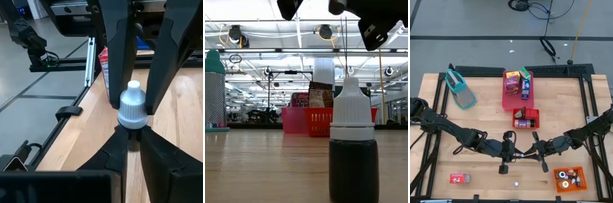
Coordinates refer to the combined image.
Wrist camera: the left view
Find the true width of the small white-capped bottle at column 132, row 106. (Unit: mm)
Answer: About 13 millimetres.
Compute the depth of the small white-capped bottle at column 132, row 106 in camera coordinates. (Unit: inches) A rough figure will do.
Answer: About 4 inches.
